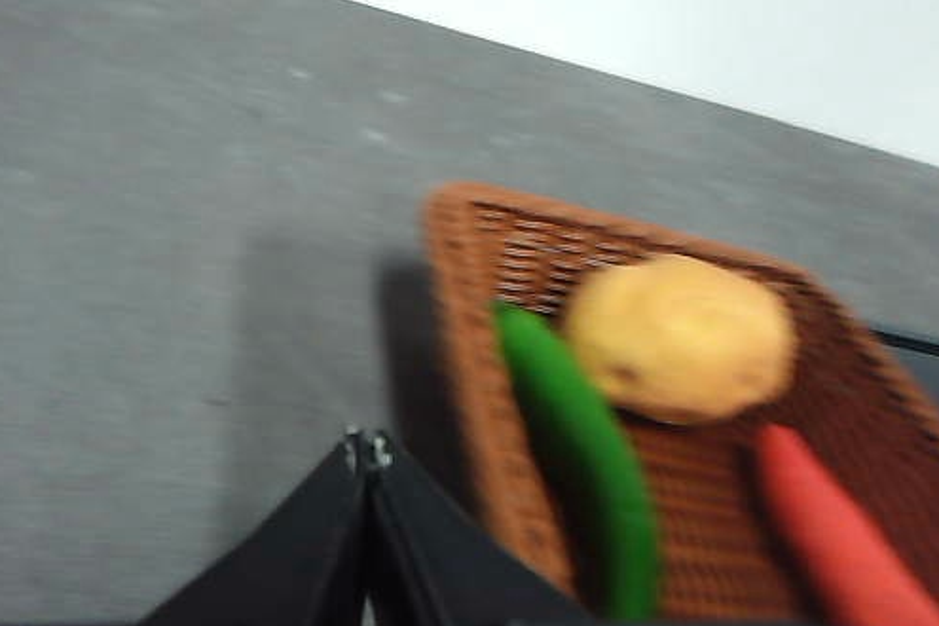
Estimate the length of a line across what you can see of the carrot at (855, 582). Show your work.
Actual size ~ 2.9 cm
Endpoints: (827, 605), (894, 552)
Apparent size = sqrt((894 - 827)**2 + (605 - 552)**2) = 85 px
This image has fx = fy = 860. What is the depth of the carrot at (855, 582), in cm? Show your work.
Distance = focal length * actual size / apparent size = 860 * 2.9 / 85 = 29.3 cm
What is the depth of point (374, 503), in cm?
10.9
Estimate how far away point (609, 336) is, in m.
0.325
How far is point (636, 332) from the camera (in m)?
0.321
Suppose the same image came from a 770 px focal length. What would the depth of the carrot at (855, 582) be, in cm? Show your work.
Distance = focal length * actual size / apparent size = 770 * 2.9 / 85 = 26.3 cm
